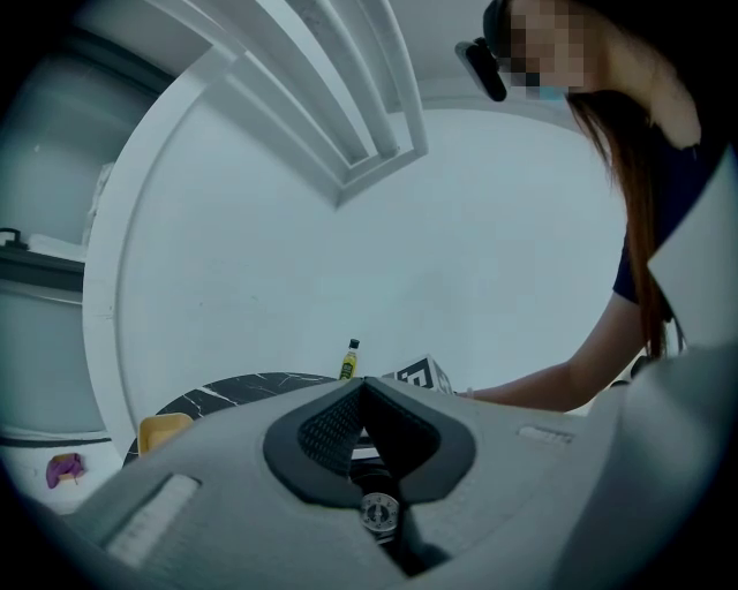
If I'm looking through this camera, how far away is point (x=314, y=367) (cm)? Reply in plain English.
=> In camera coordinates, point (x=314, y=367) has a depth of 101.4 cm.
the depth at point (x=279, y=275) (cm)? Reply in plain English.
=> The depth of point (x=279, y=275) is 83.9 cm.
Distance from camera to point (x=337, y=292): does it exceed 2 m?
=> No
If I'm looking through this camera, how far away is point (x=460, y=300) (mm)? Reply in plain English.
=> From the lens, point (x=460, y=300) is about 739 mm away.
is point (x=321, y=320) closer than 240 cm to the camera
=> Yes
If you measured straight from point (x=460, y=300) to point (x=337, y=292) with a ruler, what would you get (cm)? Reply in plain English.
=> Measured point to point, point (x=460, y=300) and point (x=337, y=292) are 66.1 cm apart.
